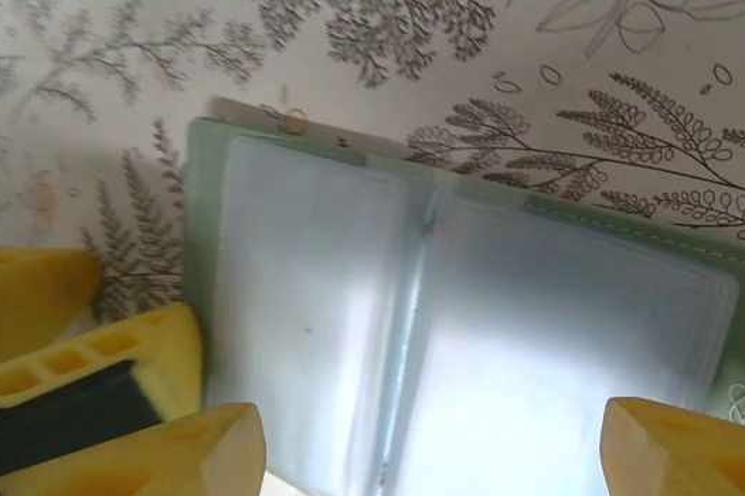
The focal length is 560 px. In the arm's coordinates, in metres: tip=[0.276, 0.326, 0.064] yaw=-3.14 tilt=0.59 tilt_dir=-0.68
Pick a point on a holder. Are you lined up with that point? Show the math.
Holder: at (536, 345)
Going straight down, the gripper lands at: (515, 349)
Offset right in the picture: about 0.005 m
Offset up in the picture: about 0.002 m
Picture right, in the arm's axes = (cos(yaw), sin(yaw)) = (cos(-3.14), sin(-3.14)) = (-1.000, -0.002)
Picture up, in the arm's axes = (-sin(yaw), cos(yaw)) = (0.002, -1.000)
Move = offset right * picture right + offset up * picture up = 0.005 * (-1.000, -0.002) + 0.002 * (0.002, -1.000) = (-0.005, -0.002) m
Goal = tip + move = (0.276, 0.326) + (-0.005, -0.002) = (0.271, 0.324) m
Distance to move = sqrt((-0.005)^2 + (-0.002)^2) = 0.005 m
Lined up (within 0.02 m)? 0.005 < 0.02, so yes
